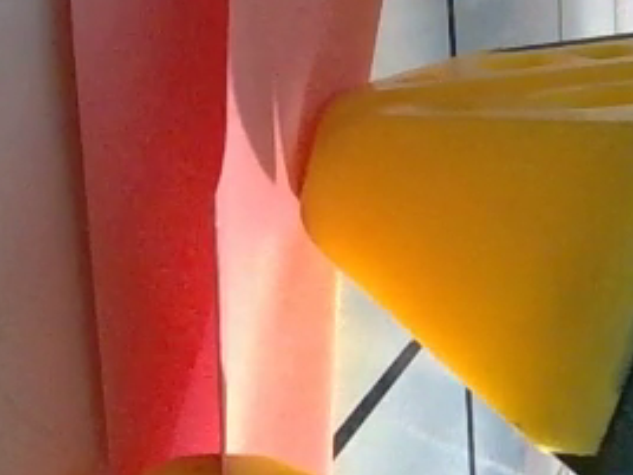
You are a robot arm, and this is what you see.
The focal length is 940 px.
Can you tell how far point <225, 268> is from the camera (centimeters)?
10.6 cm.

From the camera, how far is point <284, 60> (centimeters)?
10.6 cm.

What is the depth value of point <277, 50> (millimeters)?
105 mm.

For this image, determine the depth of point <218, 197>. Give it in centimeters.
10.4 cm.

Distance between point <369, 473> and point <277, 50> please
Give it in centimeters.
8.7 cm.

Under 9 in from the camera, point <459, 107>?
Yes.

